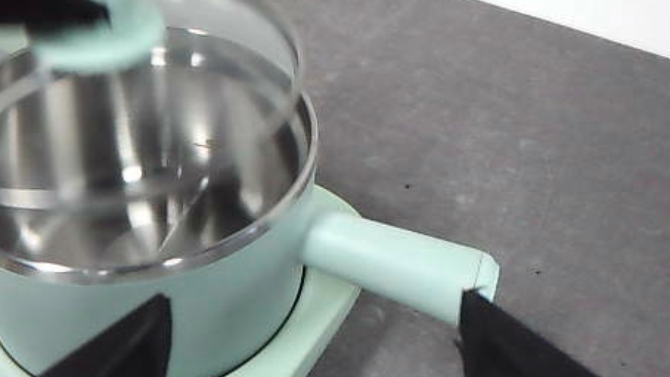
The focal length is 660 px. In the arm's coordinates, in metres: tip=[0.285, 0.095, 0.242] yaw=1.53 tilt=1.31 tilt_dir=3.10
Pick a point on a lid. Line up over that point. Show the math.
Lid: pixel (98, 90)
Going straight down, the gripper lands: below the image
Offset right in the image ≈ -0.097 m
Offset up in the image ≈ 0.176 m
Image right, in the arm's axes = (cos(yaw), sin(yaw)) = (cos(1.53), sin(1.53)) = (0.041, 0.999)
Image up, in the arm's axes = (-sin(yaw), cos(yaw)) = (-0.999, 0.041)
Move = offset right * image right + offset up * image up = -0.097 * (0.041, 0.999) + 0.176 * (-0.999, 0.041) = (-0.180, -0.090) m
New position = tip + move = (0.285, 0.095) + (-0.180, -0.090) = (0.105, 0.005) m
Distance to move = sqrt((-0.180)^2 + (-0.090)^2) = 0.201 m
Lined up to begin with (within 0.02 m)? 0.201 >= 0.02, so no
